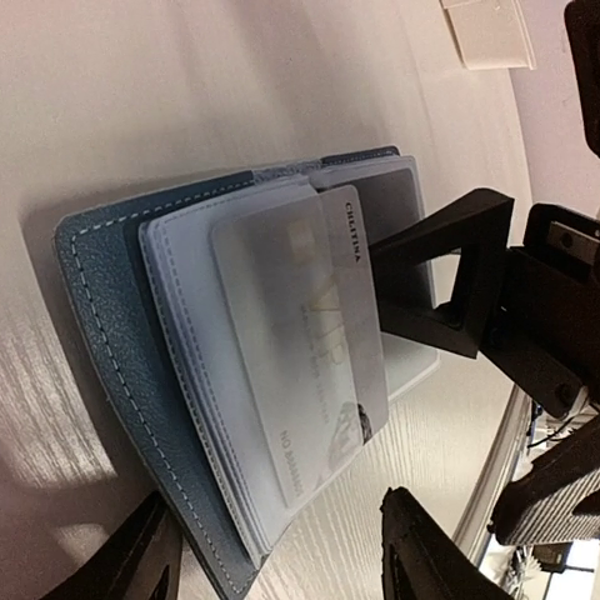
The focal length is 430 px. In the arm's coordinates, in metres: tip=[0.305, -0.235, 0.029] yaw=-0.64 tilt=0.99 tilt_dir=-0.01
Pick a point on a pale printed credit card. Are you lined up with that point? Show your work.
Pale printed credit card: at (273, 253)
Going straight down, the gripper lands at: (248, 502)
Error right in the image: about 0.004 m
Error up in the image: about 0.063 m
Image right, in the arm's axes = (cos(yaw), sin(yaw)) = (cos(-0.64), sin(-0.64)) = (0.802, -0.597)
Image up, in the arm's axes = (-sin(yaw), cos(yaw)) = (0.597, 0.802)
Move = error right * image right + error up * image up = 0.004 * (0.802, -0.597) + 0.063 * (0.597, 0.802) = (0.041, 0.048) m
New position = tip + move = (0.305, -0.235) + (0.041, 0.048) = (0.346, -0.187) m
Distance to move = sqrt(0.041^2 + 0.048^2) = 0.063 m
Lined up (within 0.02 m)? 0.063 >= 0.02, so no
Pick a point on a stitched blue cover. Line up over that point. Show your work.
Stitched blue cover: at (98, 249)
Going straight down, the gripper lands at: (248, 502)
Error right in the image: about -0.038 m
Error up in the image: about 0.059 m
Image right, in the arm's axes = (cos(yaw), sin(yaw)) = (cos(-0.64), sin(-0.64)) = (0.802, -0.597)
Image up, in the arm's axes = (-sin(yaw), cos(yaw)) = (0.597, 0.802)
Move = error right * image right + error up * image up = -0.038 * (0.802, -0.597) + 0.059 * (0.597, 0.802) = (0.005, 0.070) m
New position = tip + move = (0.305, -0.235) + (0.005, 0.070) = (0.310, -0.165) m
Distance to move = sqrt(0.005^2 + 0.070^2) = 0.070 m
Lined up to begin with (within 0.02 m)? 0.070 >= 0.02, so no
